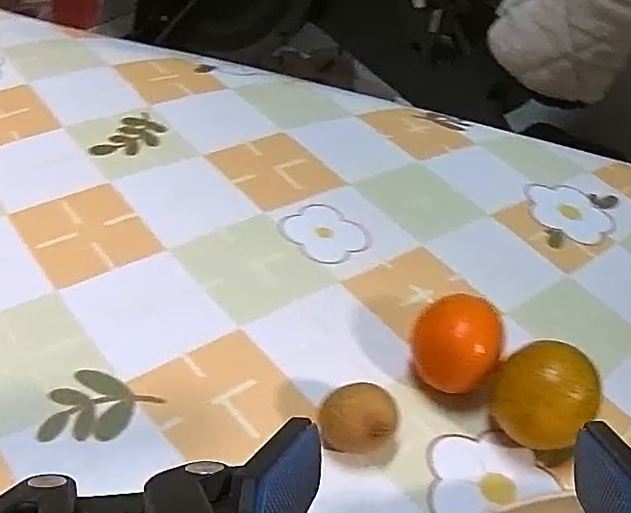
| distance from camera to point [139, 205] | 34 cm. |
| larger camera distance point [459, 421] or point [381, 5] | Point [381, 5]. |
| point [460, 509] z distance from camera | 25 cm. |
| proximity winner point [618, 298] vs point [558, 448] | Point [558, 448]. |
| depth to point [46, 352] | 27 cm. |
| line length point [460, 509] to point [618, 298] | 17 cm. |
